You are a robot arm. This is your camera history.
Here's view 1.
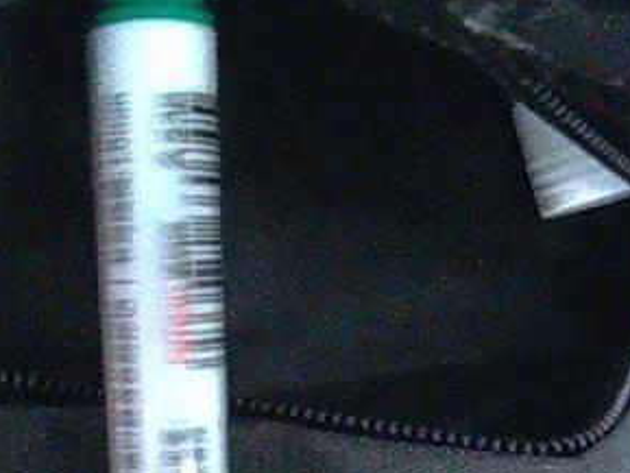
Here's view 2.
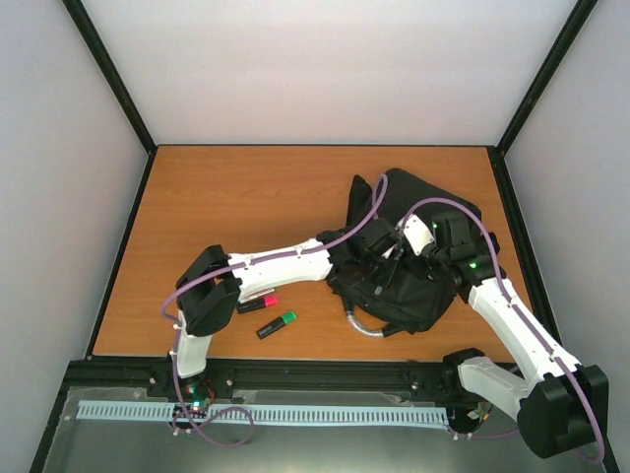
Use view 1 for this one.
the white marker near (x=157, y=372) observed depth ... 0.08 m
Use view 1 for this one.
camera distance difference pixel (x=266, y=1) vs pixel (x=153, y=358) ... 0.06 m
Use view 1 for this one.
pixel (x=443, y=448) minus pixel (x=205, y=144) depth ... 0.03 m
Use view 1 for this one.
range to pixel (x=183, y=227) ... 0.08 m
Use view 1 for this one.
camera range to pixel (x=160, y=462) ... 0.08 m
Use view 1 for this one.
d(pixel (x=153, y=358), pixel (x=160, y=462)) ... 0.01 m
